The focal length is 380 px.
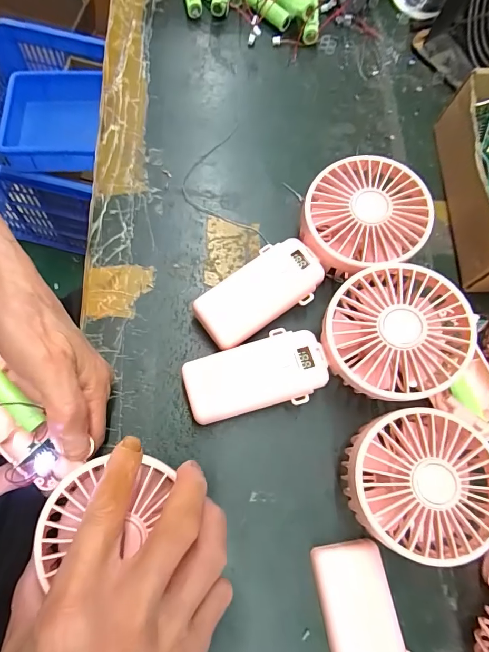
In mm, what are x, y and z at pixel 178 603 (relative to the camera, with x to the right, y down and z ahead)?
(-31, 127, 160)

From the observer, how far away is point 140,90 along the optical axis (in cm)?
35.6

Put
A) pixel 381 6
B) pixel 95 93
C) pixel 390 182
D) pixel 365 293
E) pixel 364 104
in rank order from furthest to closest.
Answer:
pixel 95 93
pixel 381 6
pixel 364 104
pixel 390 182
pixel 365 293

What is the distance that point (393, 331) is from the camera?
0.25m

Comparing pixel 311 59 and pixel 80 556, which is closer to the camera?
pixel 80 556

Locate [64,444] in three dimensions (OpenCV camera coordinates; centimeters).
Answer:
(-10.4, 6.8, 20.0)

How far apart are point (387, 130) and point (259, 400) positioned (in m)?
0.28

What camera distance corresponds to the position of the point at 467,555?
0.23 metres

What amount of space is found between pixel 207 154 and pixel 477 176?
0.680ft

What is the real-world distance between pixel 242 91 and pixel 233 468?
1.111 feet

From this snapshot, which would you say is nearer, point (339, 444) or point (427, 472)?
point (427, 472)

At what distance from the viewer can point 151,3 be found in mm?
388

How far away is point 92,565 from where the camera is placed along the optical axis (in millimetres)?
151

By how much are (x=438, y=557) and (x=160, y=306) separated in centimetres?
24.2

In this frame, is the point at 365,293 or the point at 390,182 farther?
the point at 390,182

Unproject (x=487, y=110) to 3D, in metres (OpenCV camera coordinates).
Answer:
(0.182, -0.162, 0.330)

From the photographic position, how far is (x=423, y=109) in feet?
1.24

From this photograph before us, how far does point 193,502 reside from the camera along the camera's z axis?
7.15 inches

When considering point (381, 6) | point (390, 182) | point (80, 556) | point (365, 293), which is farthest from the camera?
point (381, 6)

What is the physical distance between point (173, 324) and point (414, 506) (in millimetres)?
199

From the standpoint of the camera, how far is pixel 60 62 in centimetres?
90.6

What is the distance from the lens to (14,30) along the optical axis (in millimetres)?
859

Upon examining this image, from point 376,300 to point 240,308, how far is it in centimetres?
8.9
